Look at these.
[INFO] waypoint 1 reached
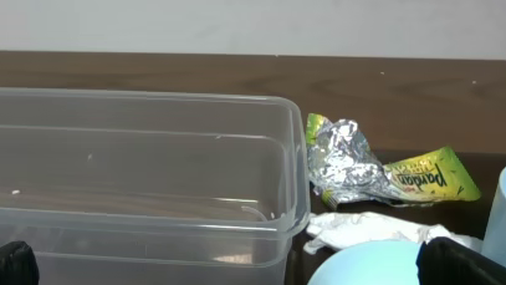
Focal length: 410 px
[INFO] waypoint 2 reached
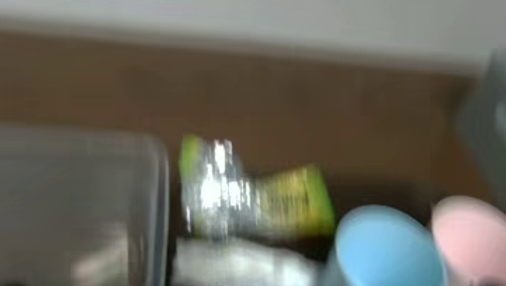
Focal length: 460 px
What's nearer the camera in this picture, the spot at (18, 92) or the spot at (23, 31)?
spot at (18, 92)
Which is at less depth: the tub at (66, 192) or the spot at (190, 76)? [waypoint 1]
tub at (66, 192)
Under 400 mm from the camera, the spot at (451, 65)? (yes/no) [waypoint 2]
no
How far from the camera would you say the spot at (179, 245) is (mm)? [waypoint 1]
206
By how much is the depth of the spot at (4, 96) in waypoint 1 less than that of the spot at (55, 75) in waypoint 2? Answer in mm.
201
